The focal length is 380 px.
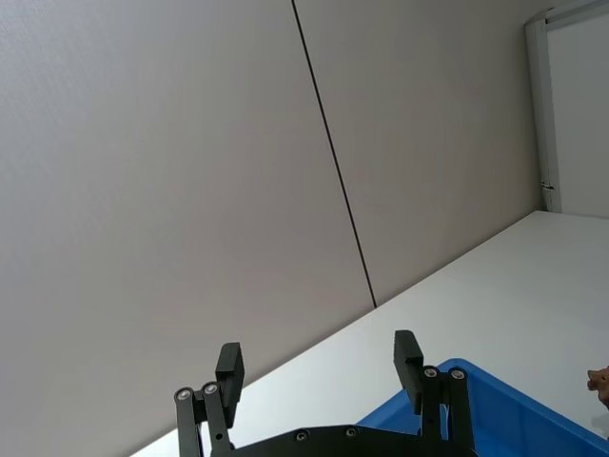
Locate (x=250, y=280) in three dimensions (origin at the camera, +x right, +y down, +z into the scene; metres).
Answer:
(-0.074, 0.077, 0.505)

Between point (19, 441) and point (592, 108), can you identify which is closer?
point (19, 441)

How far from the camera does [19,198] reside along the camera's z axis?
37.4 centimetres

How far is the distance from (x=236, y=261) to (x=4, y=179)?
0.259m

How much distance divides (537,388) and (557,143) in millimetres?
486

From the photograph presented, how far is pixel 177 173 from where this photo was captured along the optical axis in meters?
0.443

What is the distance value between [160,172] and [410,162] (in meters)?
0.380

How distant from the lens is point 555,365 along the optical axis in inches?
15.90

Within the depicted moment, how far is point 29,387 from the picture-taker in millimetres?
397

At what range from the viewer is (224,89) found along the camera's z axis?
1.493ft

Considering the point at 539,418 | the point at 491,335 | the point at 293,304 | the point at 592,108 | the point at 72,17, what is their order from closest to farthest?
the point at 539,418, the point at 72,17, the point at 491,335, the point at 293,304, the point at 592,108

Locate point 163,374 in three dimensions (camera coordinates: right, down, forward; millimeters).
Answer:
(-179, 189, 465)

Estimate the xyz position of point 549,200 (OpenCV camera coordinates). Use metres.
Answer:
(0.481, -0.044, 0.735)

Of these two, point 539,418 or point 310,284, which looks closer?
point 539,418

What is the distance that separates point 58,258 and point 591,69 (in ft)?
2.603

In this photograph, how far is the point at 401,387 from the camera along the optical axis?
438mm

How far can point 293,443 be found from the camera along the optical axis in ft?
0.414

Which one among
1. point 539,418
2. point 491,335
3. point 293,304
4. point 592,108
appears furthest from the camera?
point 592,108

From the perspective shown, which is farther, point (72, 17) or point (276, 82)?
point (276, 82)

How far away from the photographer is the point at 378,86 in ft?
1.818

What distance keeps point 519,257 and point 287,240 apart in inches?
15.60

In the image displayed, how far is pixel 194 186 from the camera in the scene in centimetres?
45.3

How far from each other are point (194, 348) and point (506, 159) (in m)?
0.637
